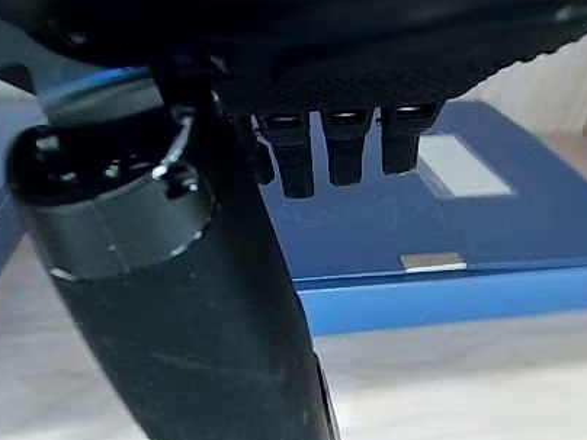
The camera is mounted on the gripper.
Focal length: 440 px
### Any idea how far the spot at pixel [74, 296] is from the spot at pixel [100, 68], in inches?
1.2in.

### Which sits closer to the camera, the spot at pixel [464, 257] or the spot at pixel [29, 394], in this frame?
The spot at pixel [29, 394].

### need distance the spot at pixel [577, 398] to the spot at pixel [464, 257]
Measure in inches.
3.5in.

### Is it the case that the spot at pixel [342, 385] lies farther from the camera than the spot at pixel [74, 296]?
Yes.

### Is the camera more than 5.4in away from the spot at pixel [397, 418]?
Yes.

